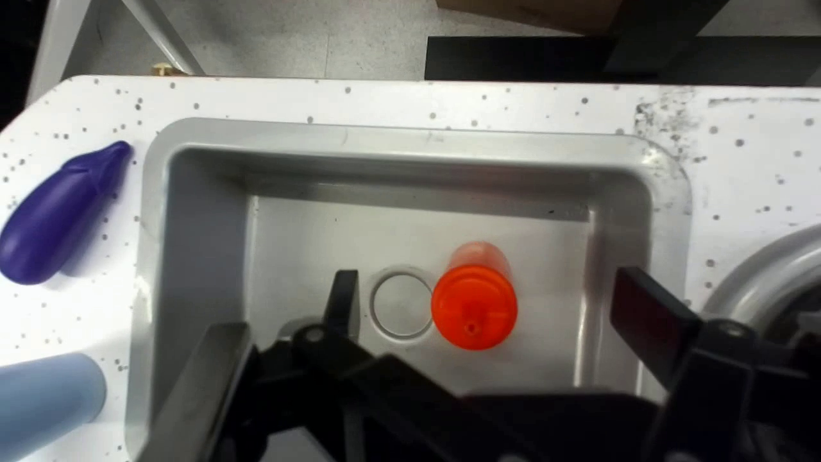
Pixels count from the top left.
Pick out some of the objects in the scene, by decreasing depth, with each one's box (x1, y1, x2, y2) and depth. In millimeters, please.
1. gray sink basin: [126, 119, 691, 454]; 305 mm
2. purple toy eggplant: [0, 141, 131, 284]; 242 mm
3. blue cup: [0, 353, 106, 462]; 235 mm

